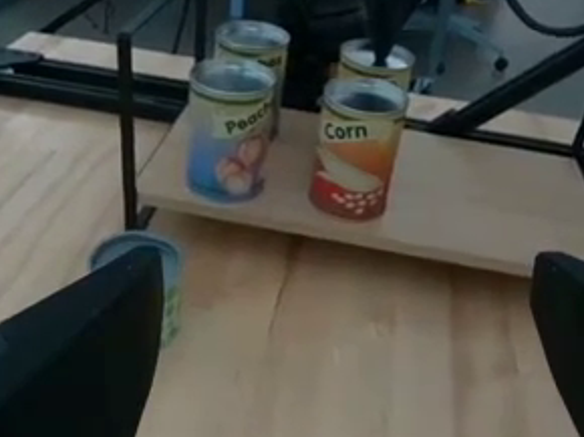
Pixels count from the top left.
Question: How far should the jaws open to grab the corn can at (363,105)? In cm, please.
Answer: about 6.0 cm

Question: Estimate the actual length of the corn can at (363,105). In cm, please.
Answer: about 11.2 cm

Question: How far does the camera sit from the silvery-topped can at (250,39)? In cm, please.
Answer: about 57.5 cm

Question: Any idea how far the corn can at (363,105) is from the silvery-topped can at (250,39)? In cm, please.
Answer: about 13.7 cm

